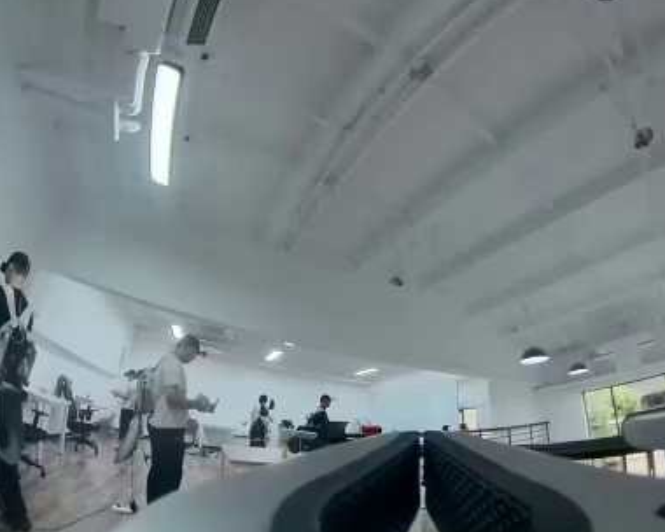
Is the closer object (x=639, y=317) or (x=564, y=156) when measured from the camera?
(x=564, y=156)

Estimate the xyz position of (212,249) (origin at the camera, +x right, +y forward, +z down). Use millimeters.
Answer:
(-1584, 3577, -232)

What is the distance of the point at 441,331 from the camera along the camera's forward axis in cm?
467.9

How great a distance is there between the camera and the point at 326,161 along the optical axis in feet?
8.577

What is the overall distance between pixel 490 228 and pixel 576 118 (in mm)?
1855

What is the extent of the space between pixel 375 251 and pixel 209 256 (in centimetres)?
224.7

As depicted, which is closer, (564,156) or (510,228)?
(564,156)

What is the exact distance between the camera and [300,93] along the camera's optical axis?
2.181 meters

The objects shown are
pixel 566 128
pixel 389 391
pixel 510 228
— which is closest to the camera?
pixel 566 128

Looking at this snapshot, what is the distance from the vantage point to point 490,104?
1.944m

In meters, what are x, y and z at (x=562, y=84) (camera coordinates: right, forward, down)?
(1.851, 1.529, -1.725)

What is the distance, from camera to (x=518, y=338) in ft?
17.384

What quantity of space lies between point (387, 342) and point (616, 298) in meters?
4.705

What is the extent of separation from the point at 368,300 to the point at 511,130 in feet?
10.397

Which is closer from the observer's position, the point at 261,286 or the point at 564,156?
the point at 564,156

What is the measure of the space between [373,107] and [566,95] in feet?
5.793

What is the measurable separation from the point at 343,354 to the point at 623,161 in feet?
14.853

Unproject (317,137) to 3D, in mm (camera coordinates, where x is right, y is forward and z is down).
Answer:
(-182, 2492, -1218)

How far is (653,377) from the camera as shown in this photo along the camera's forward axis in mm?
2562

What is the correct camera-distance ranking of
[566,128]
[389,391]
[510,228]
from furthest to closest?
[389,391], [510,228], [566,128]

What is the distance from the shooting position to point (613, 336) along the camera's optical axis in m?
3.520

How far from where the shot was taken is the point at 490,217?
122.55 inches

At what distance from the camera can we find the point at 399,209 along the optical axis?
3.276 meters
